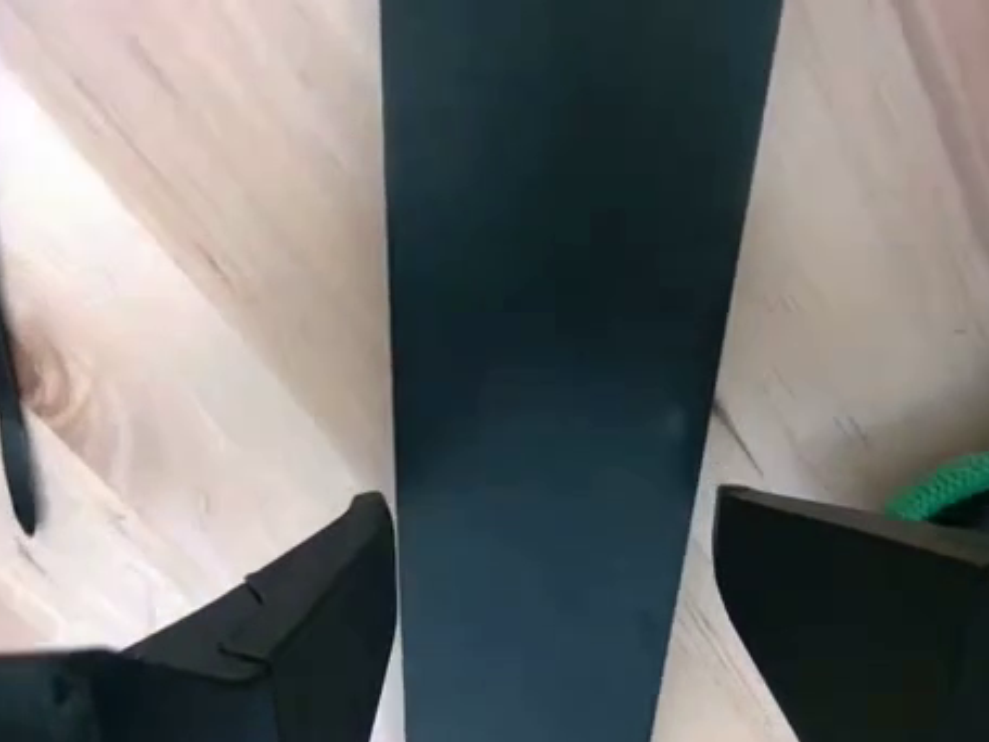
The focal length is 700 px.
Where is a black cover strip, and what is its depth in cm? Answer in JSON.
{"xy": [575, 105], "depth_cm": 8.8}
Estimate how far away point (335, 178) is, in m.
0.102
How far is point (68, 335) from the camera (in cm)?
11.6
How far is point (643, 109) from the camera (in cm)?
8.8
